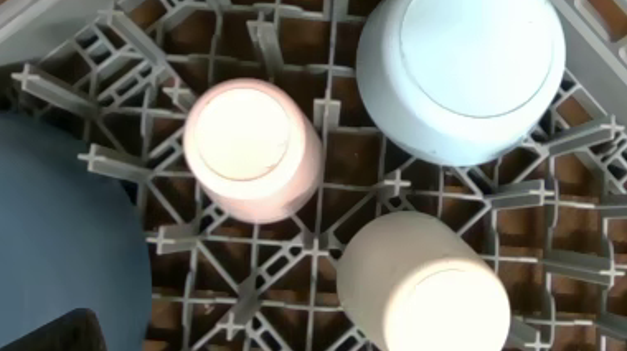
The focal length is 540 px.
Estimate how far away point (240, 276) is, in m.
0.336
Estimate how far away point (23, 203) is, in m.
0.246
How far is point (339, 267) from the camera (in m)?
0.307
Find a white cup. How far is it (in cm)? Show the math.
Location: (419, 290)
Endpoints: (377, 345), (471, 251)
Size in pixels = sqrt((471 - 377)^2 + (345 - 251)^2) = 133 px
True size ≈ 5.8 cm
Depth = focal length * true size / size in pixels = 540 * 5.8 / 133 = 23.5 cm
